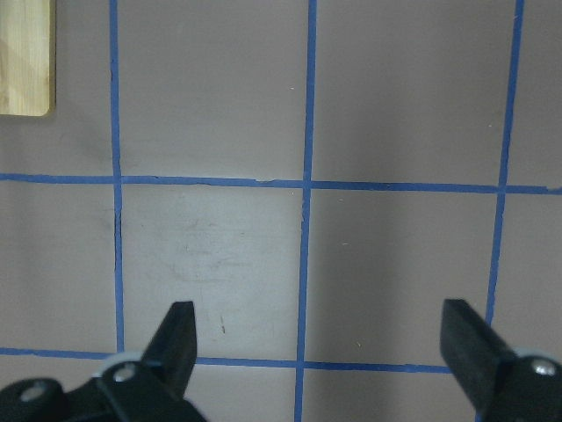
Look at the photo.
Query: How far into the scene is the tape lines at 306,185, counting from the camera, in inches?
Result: about 20.3 in
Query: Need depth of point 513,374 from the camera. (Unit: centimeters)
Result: about 9.8 cm
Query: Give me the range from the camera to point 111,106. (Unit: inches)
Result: about 20.1 in
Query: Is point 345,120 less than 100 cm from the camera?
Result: yep
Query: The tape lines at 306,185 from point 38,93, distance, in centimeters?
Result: about 35.0 cm
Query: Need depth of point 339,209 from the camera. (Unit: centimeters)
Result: about 51.7 cm
